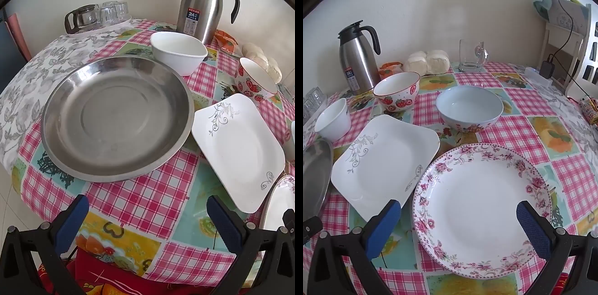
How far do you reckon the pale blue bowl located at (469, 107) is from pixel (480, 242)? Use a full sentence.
The straight-line distance between the pale blue bowl located at (469, 107) and pixel (480, 242) is 226 mm.
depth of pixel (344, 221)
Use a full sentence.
From where the picture was taken, pixel (344, 221) is about 156 mm away.
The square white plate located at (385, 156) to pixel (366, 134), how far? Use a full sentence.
In the real scene, the square white plate located at (385, 156) and pixel (366, 134) are separated by 68 mm, point to point.
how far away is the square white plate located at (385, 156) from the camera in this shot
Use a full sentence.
Looking through the camera, the square white plate located at (385, 156) is about 224 mm away.
